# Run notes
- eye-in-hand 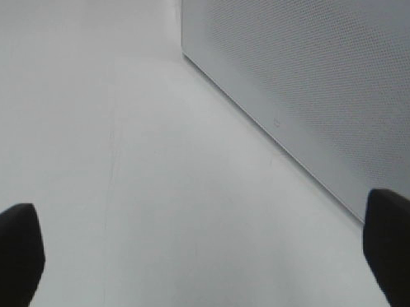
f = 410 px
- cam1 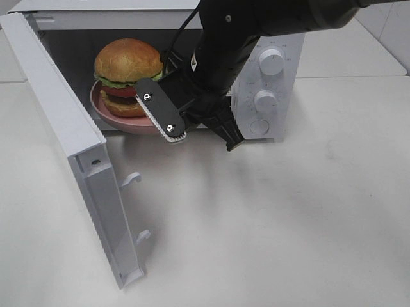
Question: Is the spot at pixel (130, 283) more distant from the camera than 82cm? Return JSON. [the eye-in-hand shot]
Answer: {"answer": false}

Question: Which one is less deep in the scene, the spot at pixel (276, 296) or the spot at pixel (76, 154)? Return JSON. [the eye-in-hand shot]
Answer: {"answer": "spot at pixel (276, 296)"}

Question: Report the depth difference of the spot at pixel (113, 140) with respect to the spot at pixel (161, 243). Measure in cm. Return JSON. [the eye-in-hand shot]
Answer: {"answer_cm": 6.6}

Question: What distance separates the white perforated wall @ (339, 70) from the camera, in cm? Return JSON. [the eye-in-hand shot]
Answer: {"answer_cm": 32.1}

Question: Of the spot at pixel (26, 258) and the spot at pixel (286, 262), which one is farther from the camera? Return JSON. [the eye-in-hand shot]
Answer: {"answer": "spot at pixel (286, 262)"}

